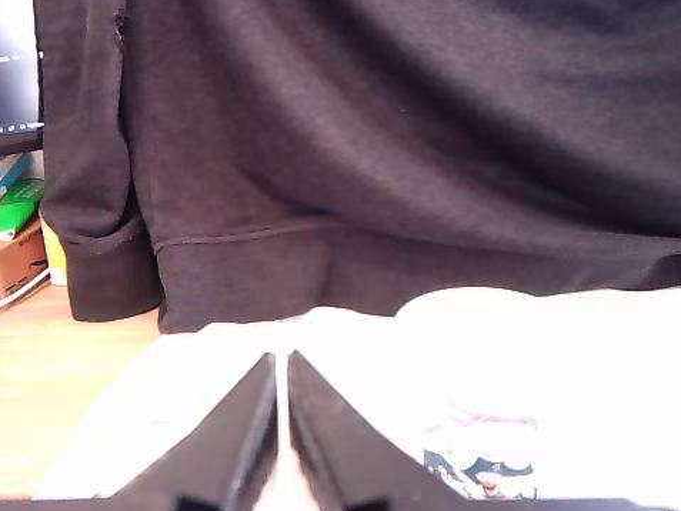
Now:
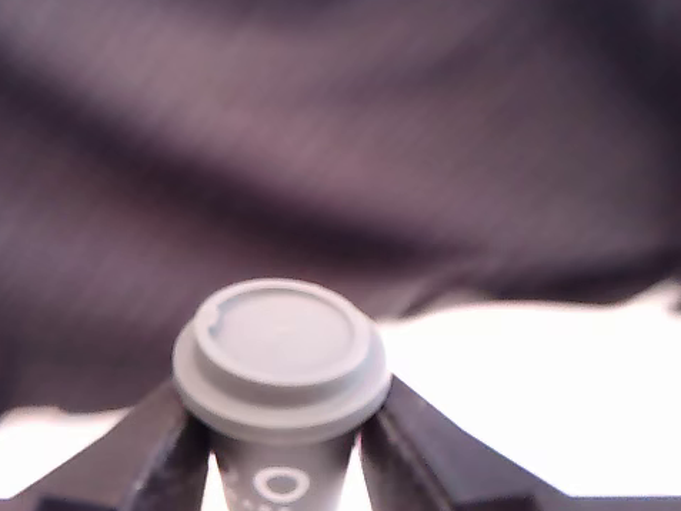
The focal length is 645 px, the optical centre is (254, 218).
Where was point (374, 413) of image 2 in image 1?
on the gripper
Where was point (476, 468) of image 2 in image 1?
on the gripper
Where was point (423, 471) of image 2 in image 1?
on the gripper
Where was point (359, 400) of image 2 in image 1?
moved
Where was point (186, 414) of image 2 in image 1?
on the gripper
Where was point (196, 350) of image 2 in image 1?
moved
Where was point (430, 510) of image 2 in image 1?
on the gripper
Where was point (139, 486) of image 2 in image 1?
on the gripper
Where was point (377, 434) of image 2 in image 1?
on the gripper
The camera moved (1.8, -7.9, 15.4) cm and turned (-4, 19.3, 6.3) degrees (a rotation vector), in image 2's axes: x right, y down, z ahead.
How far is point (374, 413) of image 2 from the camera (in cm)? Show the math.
Same point in image 1: it moves with the camera, so can't triangulate
Depth: about 10.4 cm
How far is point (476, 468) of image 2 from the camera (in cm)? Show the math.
Same point in image 1: it moves with the camera, so can't triangulate
Depth: about 8.4 cm
